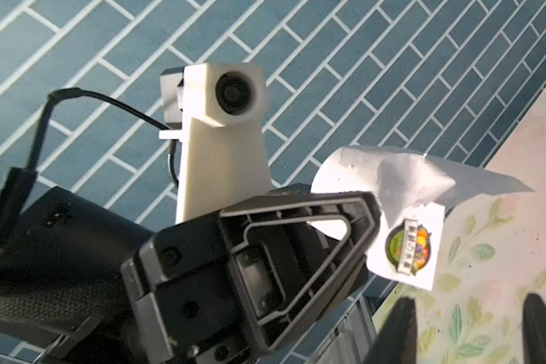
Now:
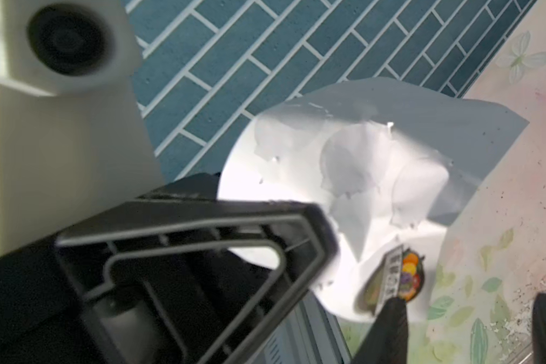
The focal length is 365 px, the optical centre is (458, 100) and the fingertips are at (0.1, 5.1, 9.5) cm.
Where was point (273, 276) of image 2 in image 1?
[341, 242]
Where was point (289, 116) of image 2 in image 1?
[359, 147]
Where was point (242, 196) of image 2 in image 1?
[325, 190]
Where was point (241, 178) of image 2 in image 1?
[327, 177]
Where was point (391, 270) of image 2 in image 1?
[409, 238]
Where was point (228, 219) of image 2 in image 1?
[317, 201]
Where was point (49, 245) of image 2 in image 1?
[215, 216]
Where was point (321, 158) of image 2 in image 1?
[378, 168]
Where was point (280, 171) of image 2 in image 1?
[351, 174]
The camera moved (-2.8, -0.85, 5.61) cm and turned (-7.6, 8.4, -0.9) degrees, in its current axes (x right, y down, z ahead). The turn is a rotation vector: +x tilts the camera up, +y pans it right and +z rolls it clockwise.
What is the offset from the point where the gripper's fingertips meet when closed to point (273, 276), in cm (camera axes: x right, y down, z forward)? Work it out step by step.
In image 1: (341, 242)
Lens distortion: small
Without the rotation = (341, 242) rotated by (7.6, -8.4, 0.9) degrees = (283, 193)
Disparity in y = 193 - 276 = -83 px
Pixels from centre = 193 - 100 = 93 px
Depth = (focal length * move down - pixels from centre * move ahead) / disparity = (365 * (-0.85) - 93 * 5.61) / (-83) = (-310.25 - 521.73) / (-83) = -831.98 / (-83) = 10.0 cm
Right of the camera ≈ -5.1 cm
Down from the camera ≈ 4.5 cm
Offset = (right, down, depth) - fingertips = (-5.1, 4.5, 10.0) - (0.1, 5.1, 9.5) = (-5.2, -0.6, 0.5) cm
If I closed now, would that point be between the fingertips? no
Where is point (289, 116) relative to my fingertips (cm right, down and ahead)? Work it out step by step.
In image 1: (359, 147)
Lens distortion: small, but non-square pixels can throw off triangulation
Depth by eye ≈ 10.9 cm
Right of the camera = (x - centre x) * depth / focal length = (289 - 458) * 10.9 / 365 = -5.0 cm
Down from the camera = (y - centre y) * depth / focal length = (116 - 100) * 10.9 / 365 = 0.5 cm
Offset = (right, down, depth) - fingertips = (-5.0, 0.5, 10.9) - (0.1, 5.1, 9.5) = (-5.1, -4.6, 1.4) cm
If I closed now, would that point be between the fingertips? no
